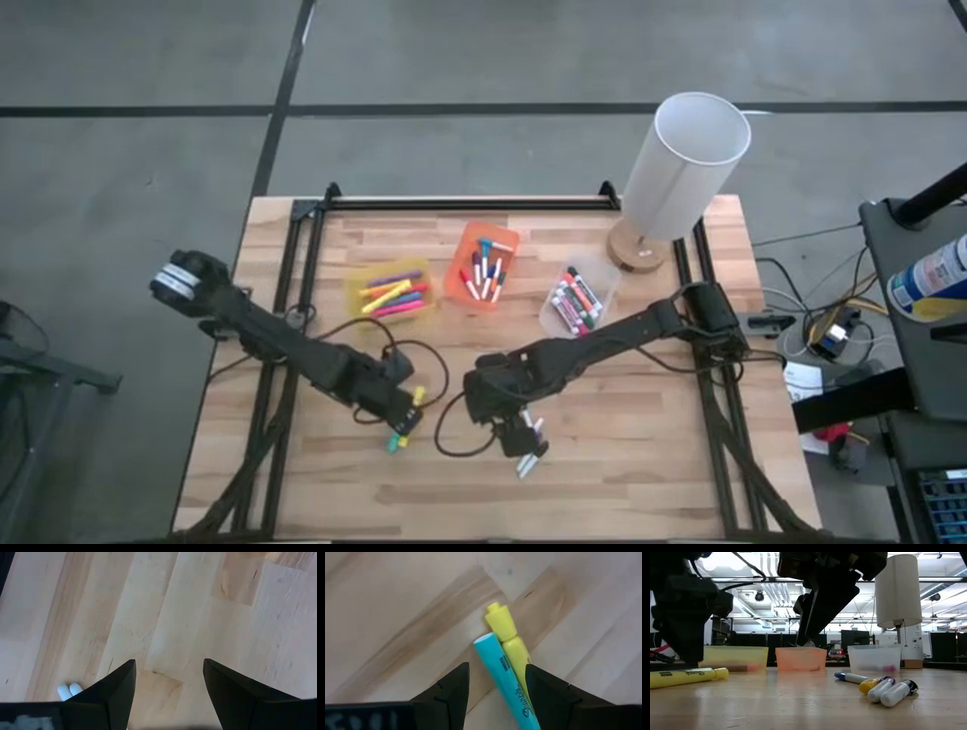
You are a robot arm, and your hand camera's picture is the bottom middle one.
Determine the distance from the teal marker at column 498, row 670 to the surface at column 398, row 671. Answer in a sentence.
It comes to 2.7 inches.
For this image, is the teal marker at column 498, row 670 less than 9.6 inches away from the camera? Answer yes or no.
Yes
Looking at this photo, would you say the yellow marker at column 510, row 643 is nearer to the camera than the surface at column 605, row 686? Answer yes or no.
Yes
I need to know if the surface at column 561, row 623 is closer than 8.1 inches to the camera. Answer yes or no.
Yes
